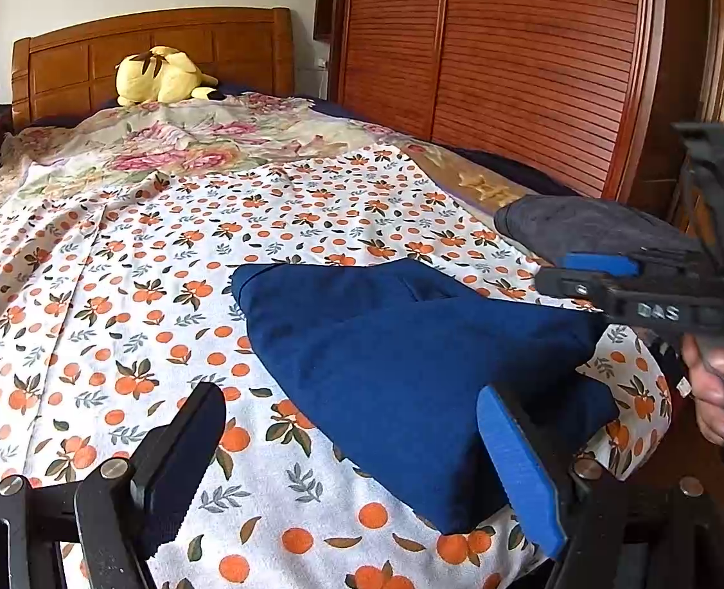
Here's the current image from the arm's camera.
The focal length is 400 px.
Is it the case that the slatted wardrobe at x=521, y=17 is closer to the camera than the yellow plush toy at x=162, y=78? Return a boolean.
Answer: True
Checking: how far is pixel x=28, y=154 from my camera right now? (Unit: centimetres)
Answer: 99.8 cm.
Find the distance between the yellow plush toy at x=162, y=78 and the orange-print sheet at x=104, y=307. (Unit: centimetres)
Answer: 142.1 cm.
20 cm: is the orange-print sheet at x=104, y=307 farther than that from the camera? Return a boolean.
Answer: True
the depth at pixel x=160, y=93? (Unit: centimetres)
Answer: 137.7 cm.
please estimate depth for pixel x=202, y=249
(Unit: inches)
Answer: 22.5 in.
